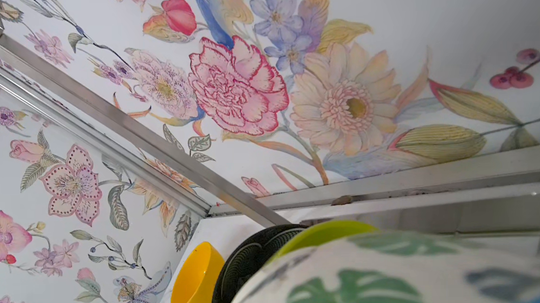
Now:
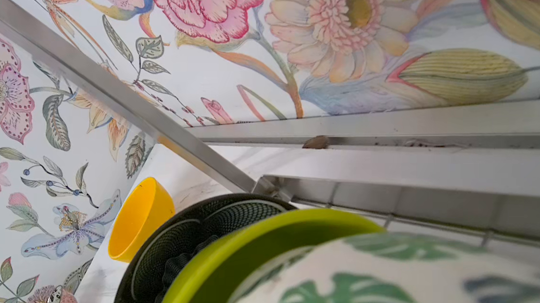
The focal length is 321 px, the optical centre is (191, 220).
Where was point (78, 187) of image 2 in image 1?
[134, 261]
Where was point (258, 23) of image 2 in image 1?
[285, 120]
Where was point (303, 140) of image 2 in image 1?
[331, 201]
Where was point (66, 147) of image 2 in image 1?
[125, 227]
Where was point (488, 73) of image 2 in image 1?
[458, 138]
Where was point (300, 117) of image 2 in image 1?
[326, 184]
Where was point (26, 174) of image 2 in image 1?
[92, 251]
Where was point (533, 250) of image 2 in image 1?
[481, 239]
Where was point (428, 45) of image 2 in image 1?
[410, 124]
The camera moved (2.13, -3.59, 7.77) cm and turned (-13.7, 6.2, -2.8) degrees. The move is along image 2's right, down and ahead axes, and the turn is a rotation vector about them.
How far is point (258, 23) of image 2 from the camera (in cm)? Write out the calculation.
Same point in image 1: (285, 120)
Lens distortion: small, but non-square pixels can throw off triangulation
Depth by eye ≈ 27.2 cm
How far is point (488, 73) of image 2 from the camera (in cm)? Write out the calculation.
Same point in image 1: (458, 138)
Lens distortion: small, but non-square pixels can throw off triangulation
Depth by eye ≈ 19.0 cm
